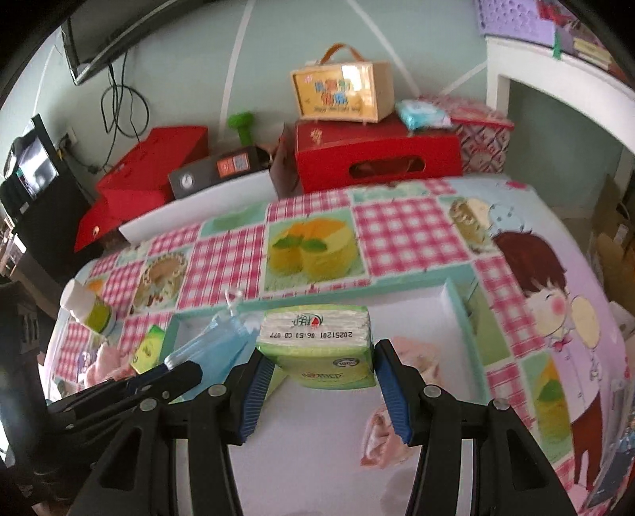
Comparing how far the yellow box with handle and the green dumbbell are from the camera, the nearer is the yellow box with handle.
